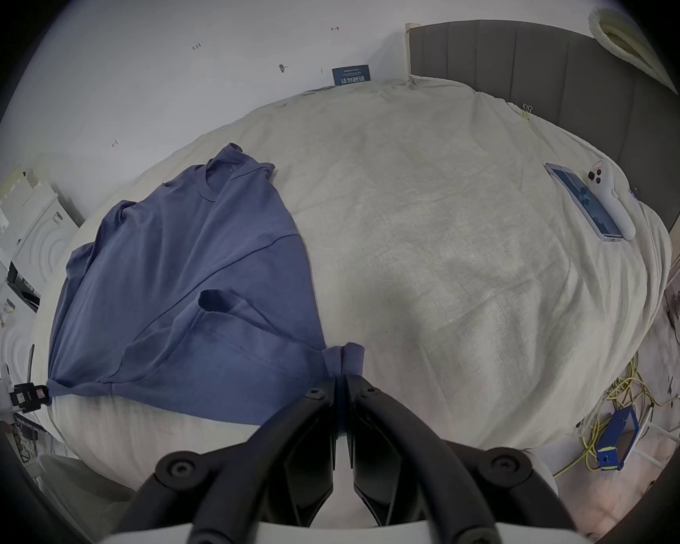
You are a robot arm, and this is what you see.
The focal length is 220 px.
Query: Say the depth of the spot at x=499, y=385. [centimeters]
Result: 10
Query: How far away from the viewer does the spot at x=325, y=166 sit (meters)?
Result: 0.27
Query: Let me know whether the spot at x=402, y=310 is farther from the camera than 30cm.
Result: No.
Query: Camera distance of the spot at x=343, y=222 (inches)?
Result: 8
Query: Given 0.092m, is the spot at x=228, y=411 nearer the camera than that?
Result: No.
